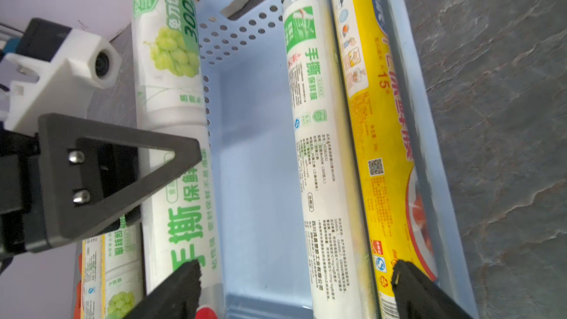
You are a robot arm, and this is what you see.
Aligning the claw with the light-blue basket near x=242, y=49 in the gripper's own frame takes 0.066 m left and 0.066 m up.
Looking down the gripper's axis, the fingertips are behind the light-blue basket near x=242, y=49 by 0.243 m.
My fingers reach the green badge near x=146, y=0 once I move 0.110 m left, 0.105 m up and 0.131 m forward.
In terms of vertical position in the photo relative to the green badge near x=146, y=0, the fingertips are further down.
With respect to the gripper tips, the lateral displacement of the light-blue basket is 0.066 m left.
